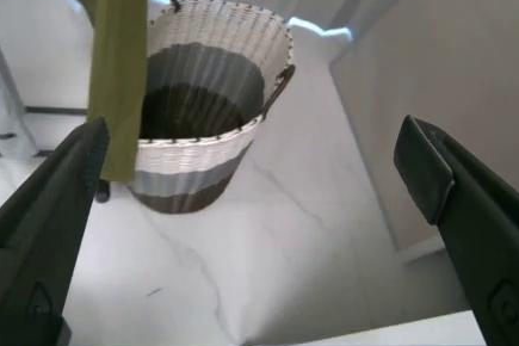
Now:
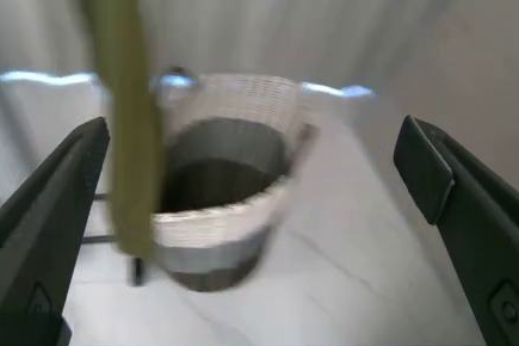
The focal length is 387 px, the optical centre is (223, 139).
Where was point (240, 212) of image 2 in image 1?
[211, 145]
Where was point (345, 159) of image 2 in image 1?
[318, 100]
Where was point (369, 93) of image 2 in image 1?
[352, 35]
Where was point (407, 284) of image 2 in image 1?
[356, 224]
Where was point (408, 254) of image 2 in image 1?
[362, 197]
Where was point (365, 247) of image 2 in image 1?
[324, 187]
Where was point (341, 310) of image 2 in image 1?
[293, 242]
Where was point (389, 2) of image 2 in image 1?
out of view
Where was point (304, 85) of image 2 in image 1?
[290, 20]
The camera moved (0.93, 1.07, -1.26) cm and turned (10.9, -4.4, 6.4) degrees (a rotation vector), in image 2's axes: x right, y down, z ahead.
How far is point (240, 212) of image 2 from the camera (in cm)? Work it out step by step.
Same point in image 1: (211, 145)
Lens distortion: small
With the camera's turn undone = (211, 145) rotated by (-10.9, 4.4, -6.4) degrees = (246, 219)
Shift in y = 219 - 212 = 7 px, too small to triangulate
Depth by eye ≈ 69.1 cm
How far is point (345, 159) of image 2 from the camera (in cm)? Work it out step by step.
Same point in image 1: (318, 100)
Lens distortion: small
With the camera's turn undone = (318, 100) rotated by (-10.9, 4.4, -6.4) degrees = (349, 161)
Shift in x = 349 - 345 = 4 px, too small to triangulate
Depth by eye ≈ 151.4 cm
